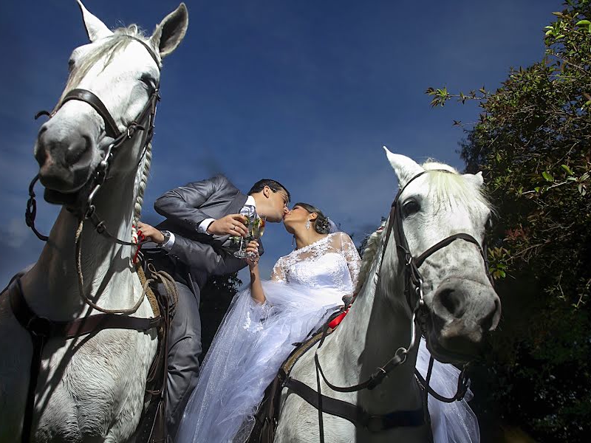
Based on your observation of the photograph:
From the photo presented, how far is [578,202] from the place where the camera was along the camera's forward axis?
370cm

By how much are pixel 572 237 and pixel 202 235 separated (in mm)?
3141

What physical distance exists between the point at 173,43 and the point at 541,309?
5.14 meters

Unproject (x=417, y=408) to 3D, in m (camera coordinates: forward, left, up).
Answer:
(2.60, -0.67, -1.03)

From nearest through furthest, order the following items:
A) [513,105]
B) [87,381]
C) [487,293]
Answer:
[487,293]
[87,381]
[513,105]

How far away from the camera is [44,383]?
218cm

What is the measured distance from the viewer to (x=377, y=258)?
112 inches

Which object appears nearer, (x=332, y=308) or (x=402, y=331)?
(x=402, y=331)

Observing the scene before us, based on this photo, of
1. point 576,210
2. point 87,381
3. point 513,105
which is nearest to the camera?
point 87,381

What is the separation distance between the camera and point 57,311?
230 cm

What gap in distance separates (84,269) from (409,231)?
5.41 ft

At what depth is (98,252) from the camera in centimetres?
242

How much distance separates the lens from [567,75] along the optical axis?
3.99 m

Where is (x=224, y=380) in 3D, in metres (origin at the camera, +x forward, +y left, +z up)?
(3.65, 0.55, -1.24)

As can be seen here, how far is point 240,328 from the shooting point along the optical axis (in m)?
4.00

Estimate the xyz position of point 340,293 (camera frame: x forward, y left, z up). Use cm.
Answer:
(475, -46, -72)

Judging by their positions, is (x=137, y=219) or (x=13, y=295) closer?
(x=13, y=295)

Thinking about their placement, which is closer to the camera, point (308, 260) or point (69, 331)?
point (69, 331)

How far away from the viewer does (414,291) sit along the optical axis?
2.21 m

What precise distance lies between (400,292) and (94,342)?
1569 mm

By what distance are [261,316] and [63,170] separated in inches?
101

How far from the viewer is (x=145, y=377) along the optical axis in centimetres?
268

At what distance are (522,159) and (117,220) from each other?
3887 mm
